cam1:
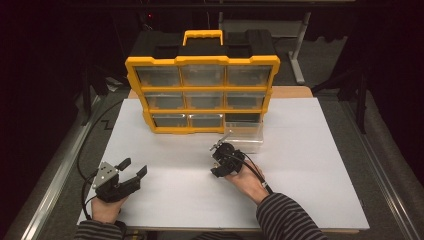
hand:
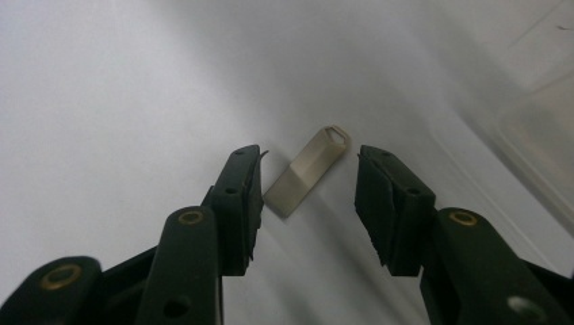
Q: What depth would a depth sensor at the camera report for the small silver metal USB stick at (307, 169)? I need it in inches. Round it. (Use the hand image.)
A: 4 in
